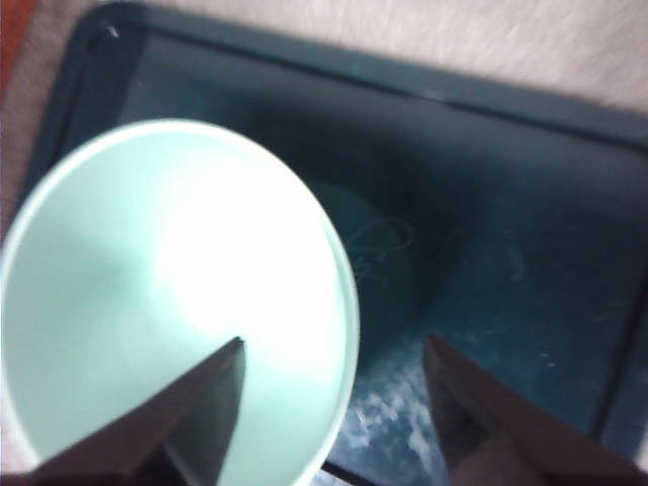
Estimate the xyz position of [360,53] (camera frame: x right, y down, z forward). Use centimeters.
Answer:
(1.1, -7.2, 17.4)

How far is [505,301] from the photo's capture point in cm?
15.7

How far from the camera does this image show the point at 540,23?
16.1 cm

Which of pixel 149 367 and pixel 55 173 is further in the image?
pixel 149 367

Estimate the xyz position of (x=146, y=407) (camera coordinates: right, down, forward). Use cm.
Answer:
(-3.5, 3.1, 8.6)

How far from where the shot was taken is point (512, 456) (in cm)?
7.3

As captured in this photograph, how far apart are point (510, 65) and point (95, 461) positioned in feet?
0.546

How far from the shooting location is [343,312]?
0.416ft

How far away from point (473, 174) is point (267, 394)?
0.363ft

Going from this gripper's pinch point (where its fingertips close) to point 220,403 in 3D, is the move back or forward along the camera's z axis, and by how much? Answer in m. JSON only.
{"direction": "back", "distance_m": 0.022}

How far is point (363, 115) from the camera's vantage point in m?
0.174

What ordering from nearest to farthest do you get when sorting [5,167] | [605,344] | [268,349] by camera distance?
[605,344] → [268,349] → [5,167]

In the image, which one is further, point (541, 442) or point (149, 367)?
point (149, 367)

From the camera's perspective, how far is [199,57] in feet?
0.640

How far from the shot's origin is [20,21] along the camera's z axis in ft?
0.727

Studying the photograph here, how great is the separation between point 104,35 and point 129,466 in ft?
0.668

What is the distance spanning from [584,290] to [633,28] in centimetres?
8.9

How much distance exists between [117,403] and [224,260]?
0.212 feet

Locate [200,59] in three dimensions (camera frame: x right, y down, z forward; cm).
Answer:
(-5.6, -7.8, 19.5)

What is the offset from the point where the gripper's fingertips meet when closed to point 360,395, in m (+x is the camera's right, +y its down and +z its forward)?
(0.010, 0.027, 0.045)

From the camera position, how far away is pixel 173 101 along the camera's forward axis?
197 mm

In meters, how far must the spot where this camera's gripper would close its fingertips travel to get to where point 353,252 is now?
0.056

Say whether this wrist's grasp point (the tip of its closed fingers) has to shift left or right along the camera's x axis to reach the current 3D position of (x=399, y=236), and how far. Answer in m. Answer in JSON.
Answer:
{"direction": "right", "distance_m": 0.024}

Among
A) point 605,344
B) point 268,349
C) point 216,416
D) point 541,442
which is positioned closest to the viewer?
point 541,442

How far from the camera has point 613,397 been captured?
0.479 ft

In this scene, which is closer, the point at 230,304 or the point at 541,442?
the point at 541,442

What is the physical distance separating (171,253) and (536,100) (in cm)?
14.8
